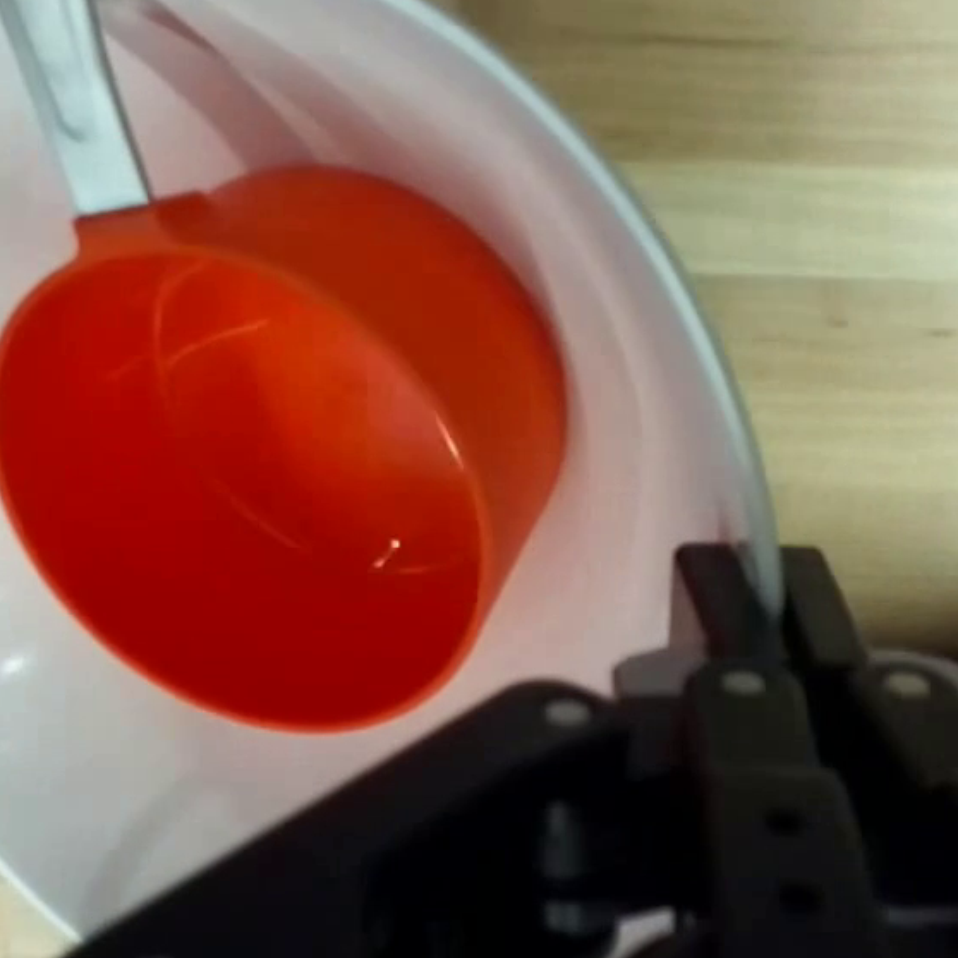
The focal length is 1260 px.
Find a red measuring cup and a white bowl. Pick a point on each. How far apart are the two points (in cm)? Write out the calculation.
Red measuring cup: at (277, 371), depth ≈ 21.8 cm
White bowl: at (109, 787), depth ≈ 24.1 cm
Offset in the image plane ≈ 8.5 cm
Depth offset = 24.1 − 21.8 = 2.3 cm
Straight-line distance = √(offset in the image plane² + depth offset²) = √(8.5² + 2.3²) = 8.8 cm
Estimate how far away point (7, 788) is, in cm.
23.2
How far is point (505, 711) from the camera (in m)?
0.12
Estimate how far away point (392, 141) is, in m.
0.18
